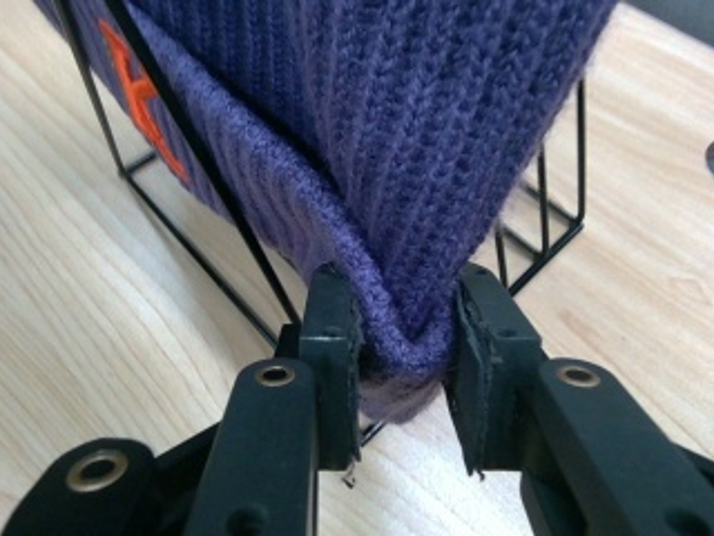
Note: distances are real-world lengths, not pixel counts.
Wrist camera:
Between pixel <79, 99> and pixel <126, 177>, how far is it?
Straight line: 2.9 inches.
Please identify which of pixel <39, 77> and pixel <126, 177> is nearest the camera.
Pixel <126, 177>, I think.
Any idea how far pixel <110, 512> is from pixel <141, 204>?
approx 9.1 inches
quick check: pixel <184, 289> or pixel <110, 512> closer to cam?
Looks like pixel <110, 512>.
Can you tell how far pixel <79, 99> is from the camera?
11.4 inches or so.
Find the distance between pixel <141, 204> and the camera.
The depth is 10.0 inches.
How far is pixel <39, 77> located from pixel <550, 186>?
Straight line: 12.3 inches.
